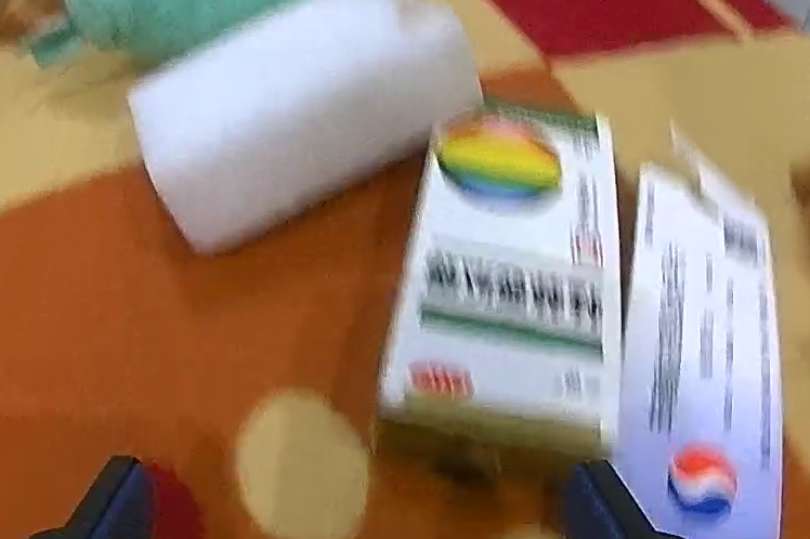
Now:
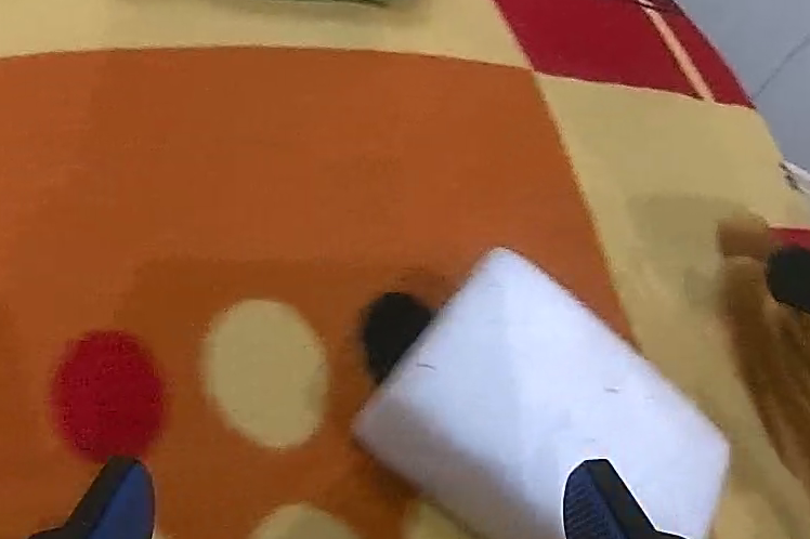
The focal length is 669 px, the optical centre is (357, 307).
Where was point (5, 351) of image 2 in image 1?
[42, 497]
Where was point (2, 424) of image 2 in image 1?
out of view
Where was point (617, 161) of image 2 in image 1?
[662, 133]
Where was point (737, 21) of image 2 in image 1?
out of view
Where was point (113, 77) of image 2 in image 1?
[107, 198]
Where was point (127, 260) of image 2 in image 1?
[145, 383]
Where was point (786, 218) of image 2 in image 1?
out of view
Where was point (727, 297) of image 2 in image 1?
out of view
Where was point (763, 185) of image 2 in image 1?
out of view
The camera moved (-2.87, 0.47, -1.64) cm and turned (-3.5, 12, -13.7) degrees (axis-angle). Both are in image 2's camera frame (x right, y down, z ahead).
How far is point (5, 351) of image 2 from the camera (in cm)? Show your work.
In image 1: (42, 497)
Lens distortion: too large to triangulate
Depth by eye ≈ 14.3 cm
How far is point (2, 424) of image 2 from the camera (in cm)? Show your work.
In image 1: out of view, so can't triangulate
Depth by eye ≈ 13.5 cm
